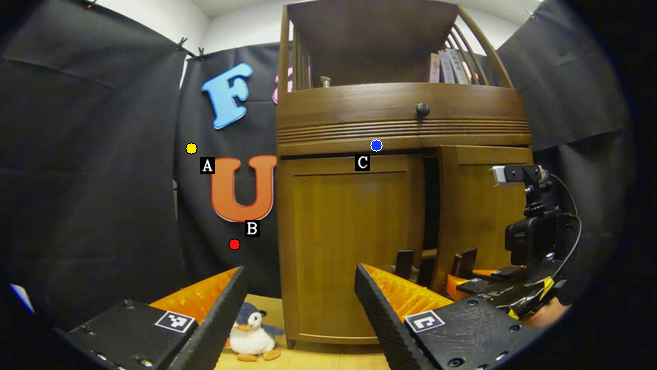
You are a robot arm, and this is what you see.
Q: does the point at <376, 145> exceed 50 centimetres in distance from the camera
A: No.
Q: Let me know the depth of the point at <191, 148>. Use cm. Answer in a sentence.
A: The picture puts the point at <191, 148> at a depth of 76.6 centimetres.
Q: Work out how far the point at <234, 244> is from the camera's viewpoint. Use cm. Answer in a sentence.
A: The distance between the camera and the point at <234, 244> comes out to 81.5 centimetres.
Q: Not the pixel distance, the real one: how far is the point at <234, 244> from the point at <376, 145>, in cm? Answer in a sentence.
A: As the crow flies, the point at <234, 244> to the point at <376, 145> is 73.8 centimetres.
